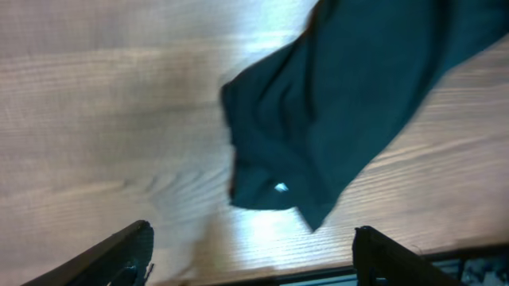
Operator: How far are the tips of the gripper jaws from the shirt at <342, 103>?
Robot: 26.1 cm
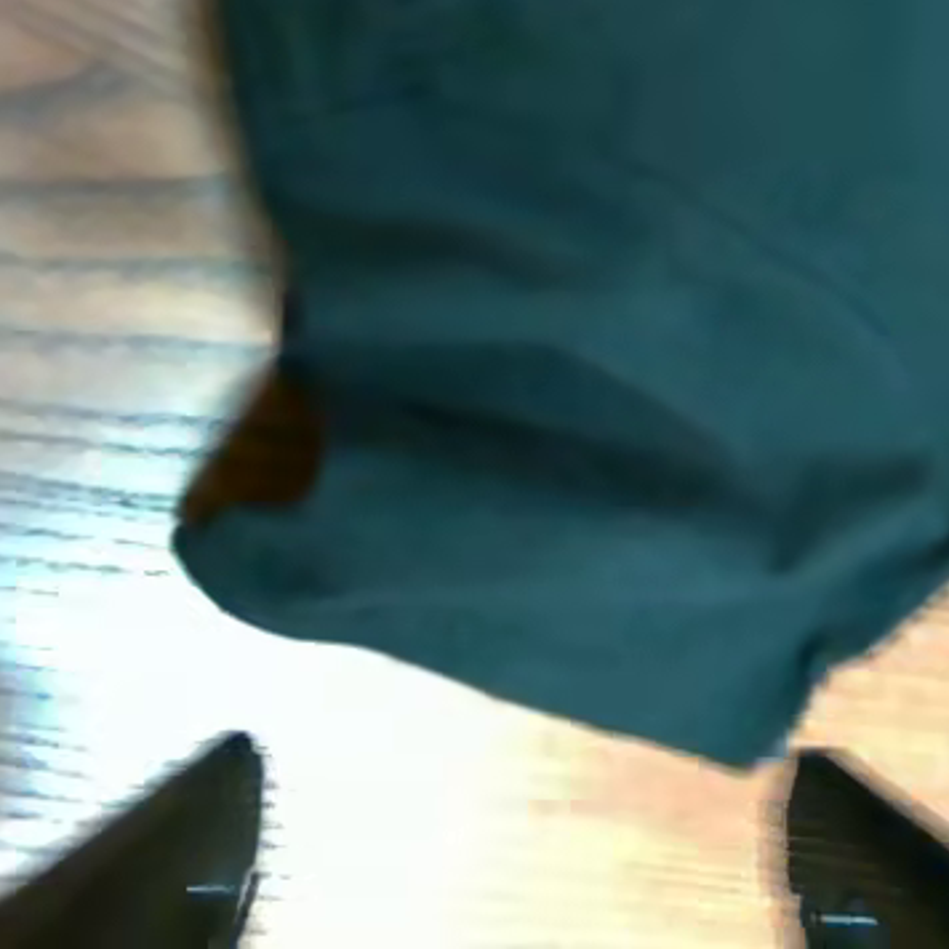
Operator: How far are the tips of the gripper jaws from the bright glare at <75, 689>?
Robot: 11.1 cm
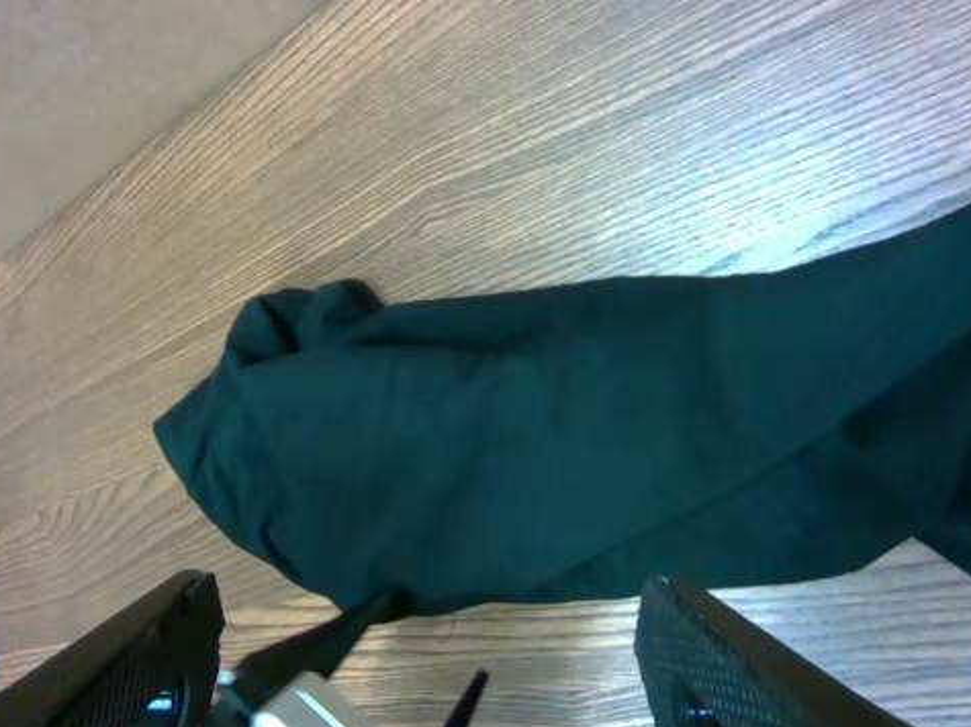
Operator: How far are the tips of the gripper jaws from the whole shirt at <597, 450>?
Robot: 23.7 cm
